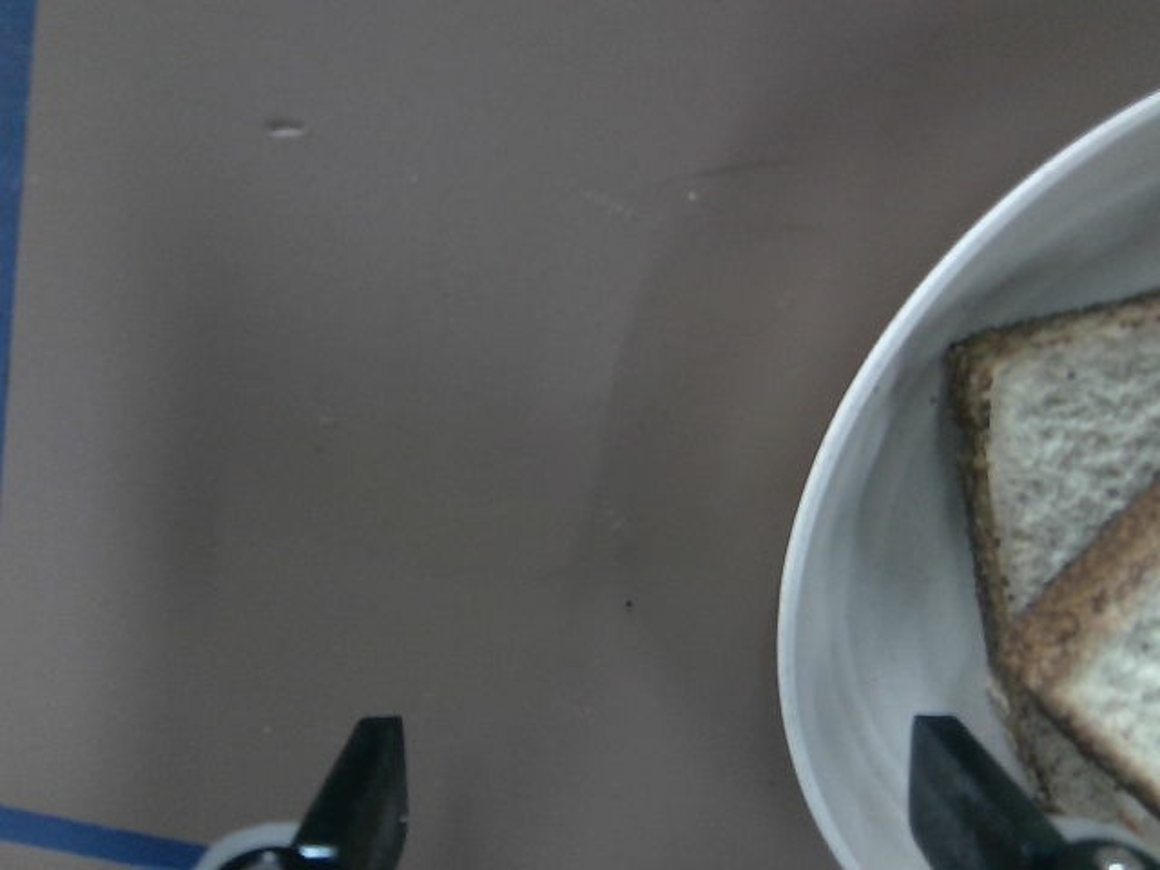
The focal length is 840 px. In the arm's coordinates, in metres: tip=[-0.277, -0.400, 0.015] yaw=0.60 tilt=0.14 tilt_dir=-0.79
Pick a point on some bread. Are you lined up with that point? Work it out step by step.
Bread: pixel (1053, 394)
Spot straight below the gripper: (638, 666)
Error right in the image: about 0.073 m
Error up in the image: about 0.064 m
Image right, in the arm's axes = (cos(yaw), sin(yaw)) = (cos(0.60), sin(0.60)) = (0.825, 0.565)
Image up, in the arm's axes = (-sin(yaw), cos(yaw)) = (-0.565, 0.825)
Move = error right * image right + error up * image up = 0.073 * (0.825, 0.565) + 0.064 * (-0.565, 0.825) = (0.024, 0.094) m
New position = tip + move = (-0.277, -0.400) + (0.024, 0.094) = (-0.253, -0.306) m
Length of the move = sqrt(0.024^2 + 0.094^2) = 0.097 m
Lined up (within 0.02 m)? 0.097 >= 0.02, so no
